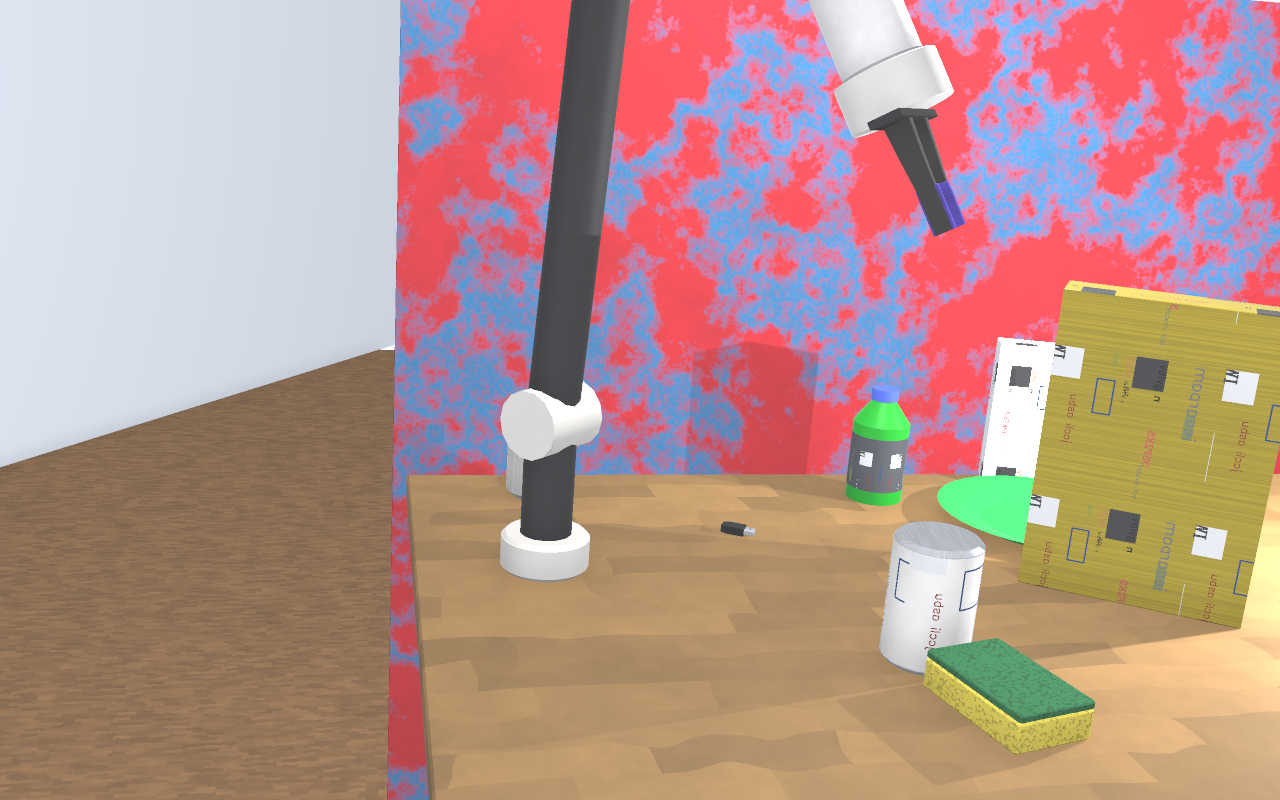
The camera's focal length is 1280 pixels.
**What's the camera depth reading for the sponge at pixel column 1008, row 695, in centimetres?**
95.7 cm

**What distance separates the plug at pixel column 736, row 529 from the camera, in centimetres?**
132.0 cm

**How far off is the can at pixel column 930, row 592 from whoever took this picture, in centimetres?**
102.6 cm

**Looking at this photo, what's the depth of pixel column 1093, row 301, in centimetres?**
116.8 cm

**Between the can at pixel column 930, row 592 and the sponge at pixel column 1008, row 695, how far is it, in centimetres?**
10.5 cm

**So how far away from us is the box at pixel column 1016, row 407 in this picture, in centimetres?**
150.5 cm

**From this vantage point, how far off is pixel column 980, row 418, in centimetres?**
184.2 cm

